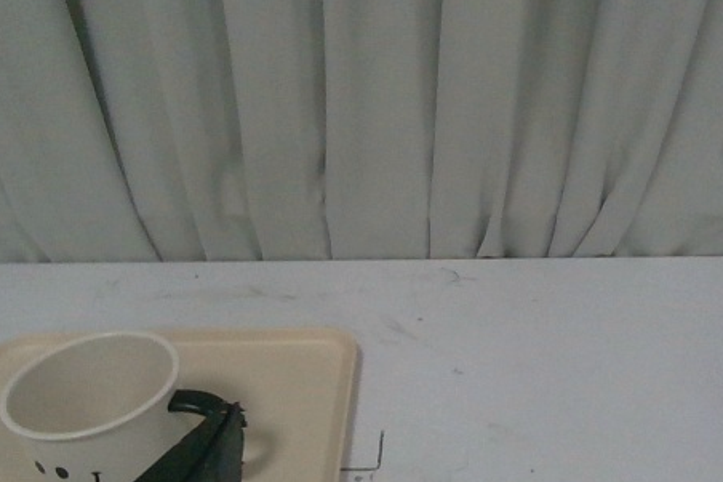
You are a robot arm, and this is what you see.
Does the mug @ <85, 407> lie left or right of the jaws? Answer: left
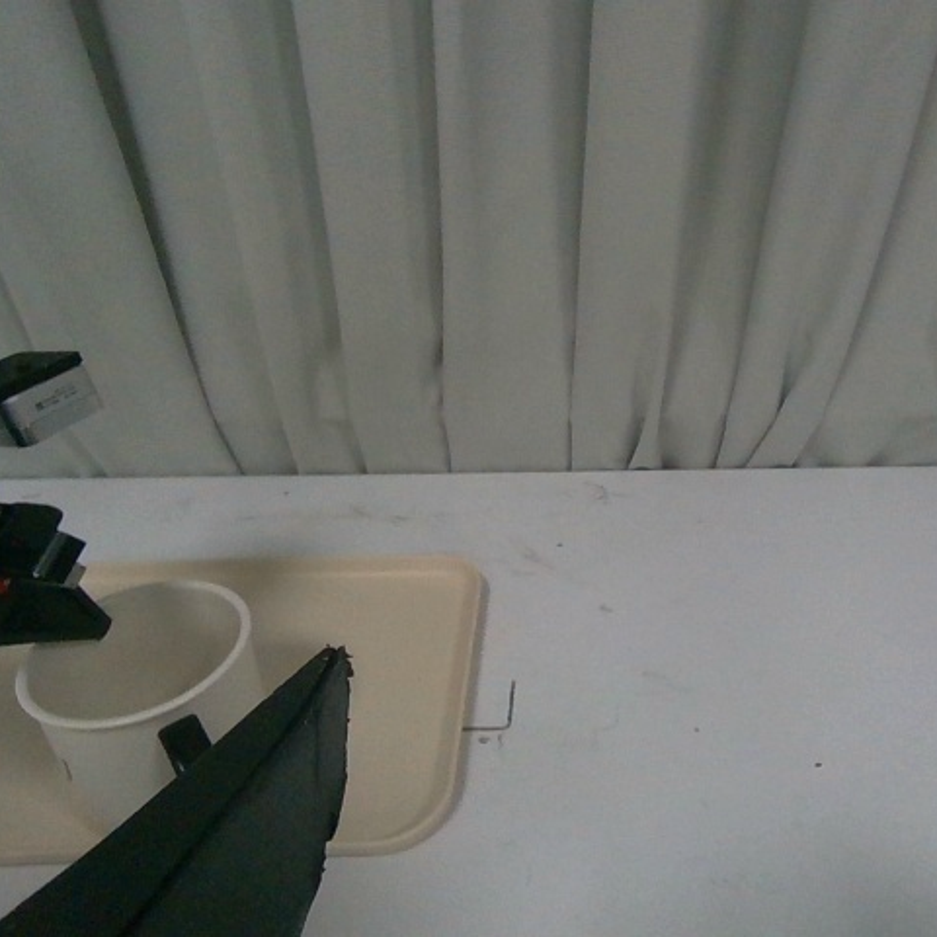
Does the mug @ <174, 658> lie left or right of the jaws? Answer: left
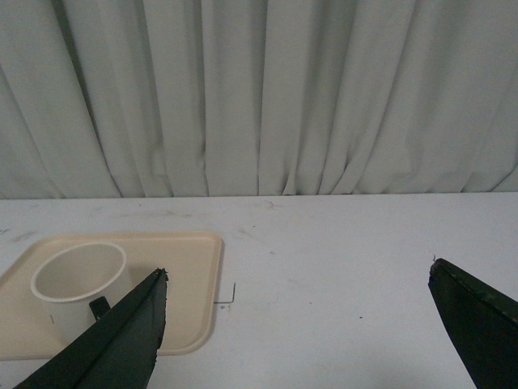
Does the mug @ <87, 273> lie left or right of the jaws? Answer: left
